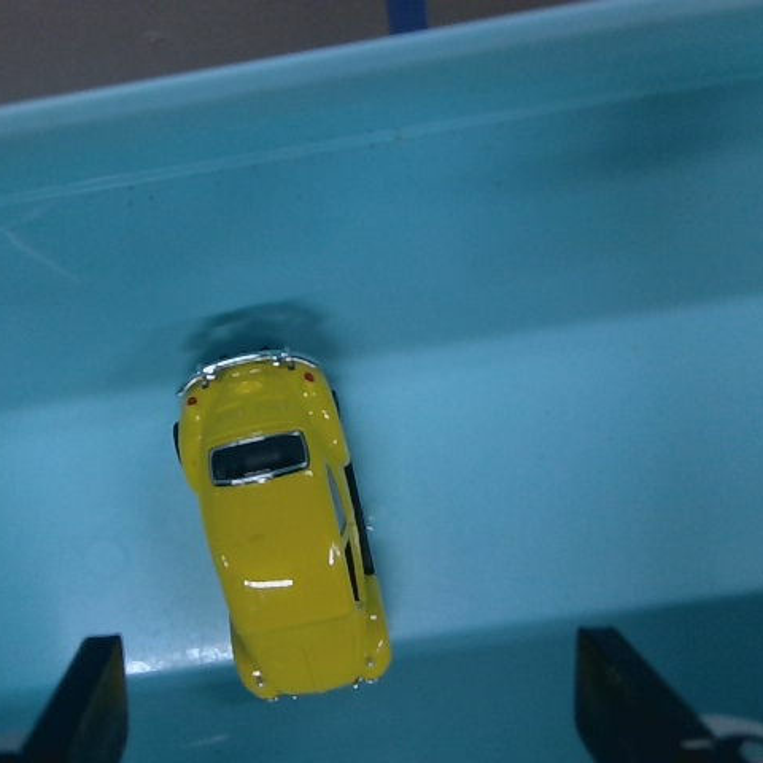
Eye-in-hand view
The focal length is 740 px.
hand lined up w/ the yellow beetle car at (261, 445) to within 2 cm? No
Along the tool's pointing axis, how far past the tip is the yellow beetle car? Approx. 3.8 cm
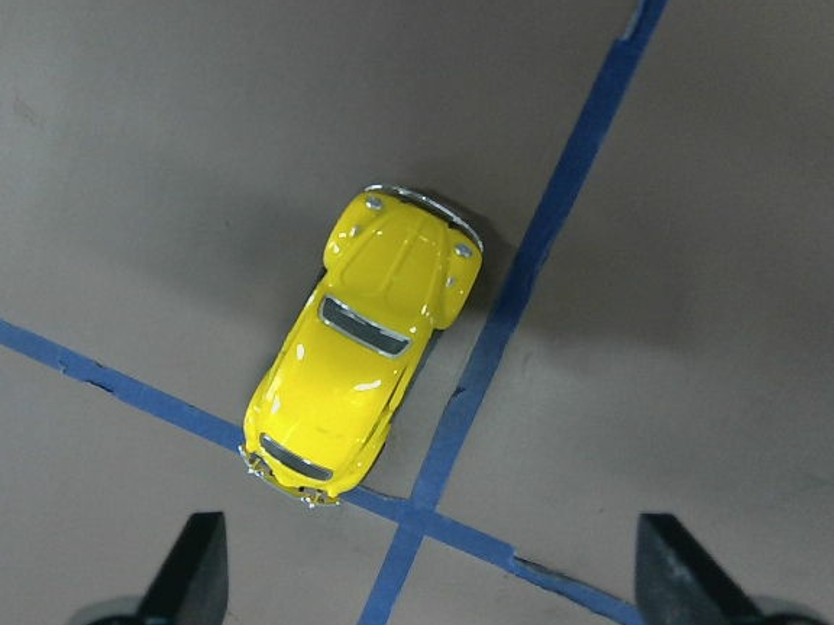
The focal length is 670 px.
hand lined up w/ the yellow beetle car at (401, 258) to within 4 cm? No
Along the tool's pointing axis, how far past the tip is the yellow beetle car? Approx. 5.0 cm
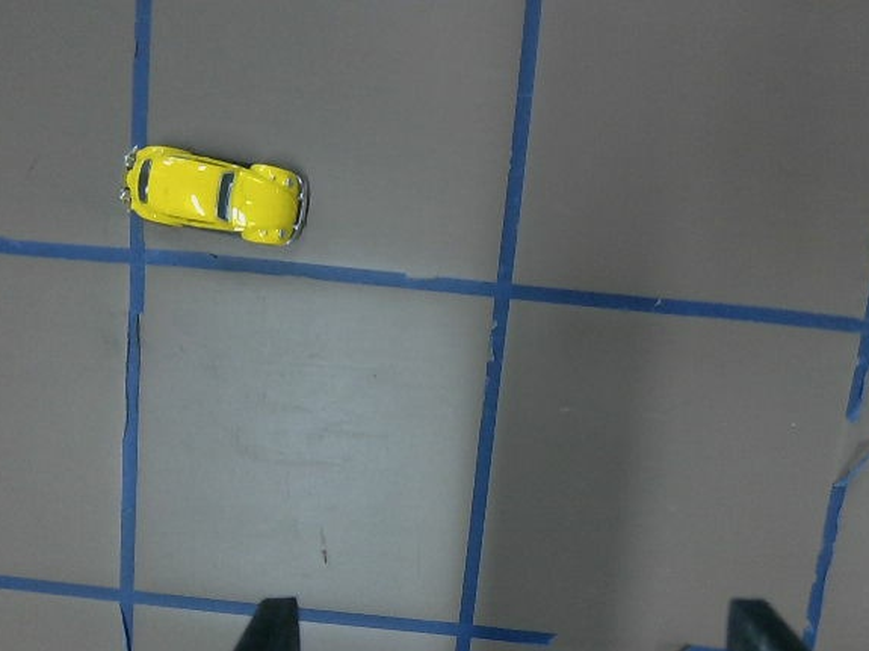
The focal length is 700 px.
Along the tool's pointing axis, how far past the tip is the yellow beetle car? Approx. 27.3 cm
